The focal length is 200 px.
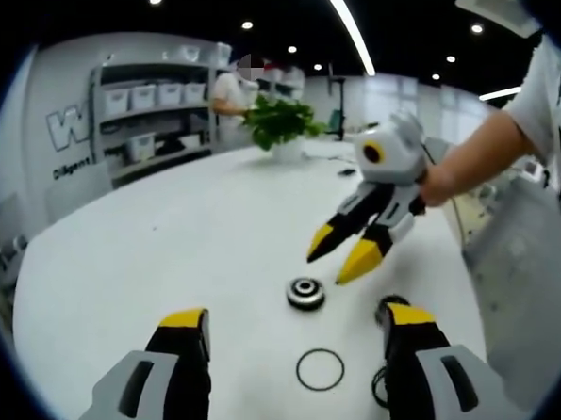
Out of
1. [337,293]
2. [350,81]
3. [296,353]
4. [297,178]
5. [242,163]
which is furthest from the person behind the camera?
[350,81]

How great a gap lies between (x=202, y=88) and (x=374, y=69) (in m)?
4.477

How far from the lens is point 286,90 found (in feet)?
12.740

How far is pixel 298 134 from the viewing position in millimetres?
796

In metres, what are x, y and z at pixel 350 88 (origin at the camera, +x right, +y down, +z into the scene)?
(1.810, -3.317, 4.439)

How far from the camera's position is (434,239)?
0.979 ft

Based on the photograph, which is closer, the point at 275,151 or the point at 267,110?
the point at 267,110

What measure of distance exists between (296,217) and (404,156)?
0.257 m

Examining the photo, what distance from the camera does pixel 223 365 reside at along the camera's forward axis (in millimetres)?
137

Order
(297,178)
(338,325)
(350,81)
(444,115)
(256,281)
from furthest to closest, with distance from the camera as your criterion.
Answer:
(350,81) > (444,115) > (297,178) > (256,281) > (338,325)

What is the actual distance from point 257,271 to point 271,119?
0.658 metres

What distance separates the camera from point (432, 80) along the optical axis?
3142 mm

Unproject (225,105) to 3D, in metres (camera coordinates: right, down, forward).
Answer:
(-0.429, -0.799, 1.354)

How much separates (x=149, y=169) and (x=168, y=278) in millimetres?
2437

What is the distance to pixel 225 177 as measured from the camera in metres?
0.701

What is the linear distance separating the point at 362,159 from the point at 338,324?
0.611ft

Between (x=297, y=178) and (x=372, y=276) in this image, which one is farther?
(x=297, y=178)

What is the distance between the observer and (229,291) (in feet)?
0.743

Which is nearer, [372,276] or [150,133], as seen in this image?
[372,276]

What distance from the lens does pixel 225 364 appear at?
0.138 m

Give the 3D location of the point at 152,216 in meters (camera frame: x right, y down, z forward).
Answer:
(-0.323, 0.012, 0.430)

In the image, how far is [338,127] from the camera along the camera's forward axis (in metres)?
1.958

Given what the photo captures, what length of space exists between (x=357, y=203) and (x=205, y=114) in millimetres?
3042
